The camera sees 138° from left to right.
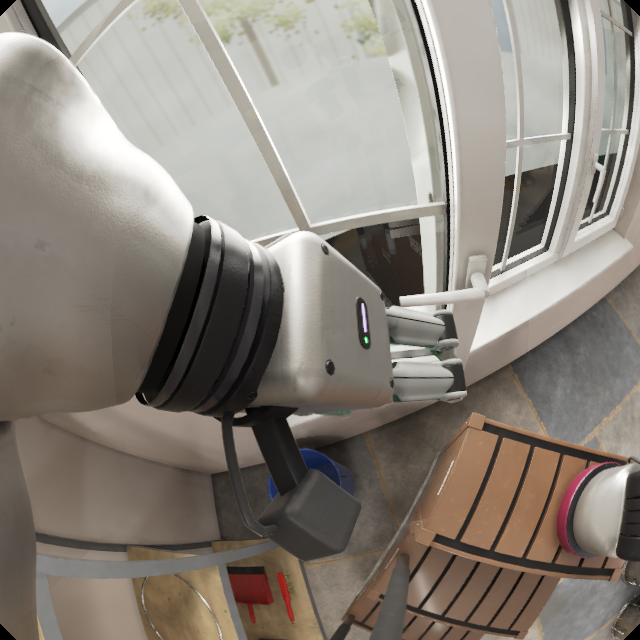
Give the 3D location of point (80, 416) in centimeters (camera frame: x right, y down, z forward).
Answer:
(-79.0, 31.8, 58.2)

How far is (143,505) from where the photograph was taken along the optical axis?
2.643 ft

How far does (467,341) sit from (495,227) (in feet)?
0.965

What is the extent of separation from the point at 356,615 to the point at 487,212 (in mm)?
1156

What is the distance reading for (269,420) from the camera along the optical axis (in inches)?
3.13

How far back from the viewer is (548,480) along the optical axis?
0.285m

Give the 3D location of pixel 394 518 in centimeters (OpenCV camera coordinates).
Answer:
(34.7, 92.6, 96.5)

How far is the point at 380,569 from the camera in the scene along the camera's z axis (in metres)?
0.559

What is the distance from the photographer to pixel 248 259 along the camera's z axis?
0.068m

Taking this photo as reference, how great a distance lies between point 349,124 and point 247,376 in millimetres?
2195

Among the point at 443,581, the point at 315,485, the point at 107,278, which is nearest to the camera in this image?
the point at 107,278

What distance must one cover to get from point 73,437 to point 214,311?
3.994ft

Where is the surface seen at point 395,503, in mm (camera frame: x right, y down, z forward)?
(355, 862, 1008)

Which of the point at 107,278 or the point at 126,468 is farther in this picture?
the point at 126,468

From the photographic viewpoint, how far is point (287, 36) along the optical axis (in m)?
1.026

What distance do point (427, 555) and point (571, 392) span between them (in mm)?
1206

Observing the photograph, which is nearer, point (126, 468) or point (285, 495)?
point (285, 495)

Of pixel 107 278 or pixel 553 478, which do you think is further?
pixel 553 478

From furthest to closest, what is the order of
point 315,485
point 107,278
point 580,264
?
point 580,264
point 315,485
point 107,278

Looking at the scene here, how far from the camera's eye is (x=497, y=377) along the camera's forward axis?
3.821 feet

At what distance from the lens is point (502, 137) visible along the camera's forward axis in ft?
0.589

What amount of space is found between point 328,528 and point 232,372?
5.3cm

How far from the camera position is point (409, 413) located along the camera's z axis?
4.049 feet
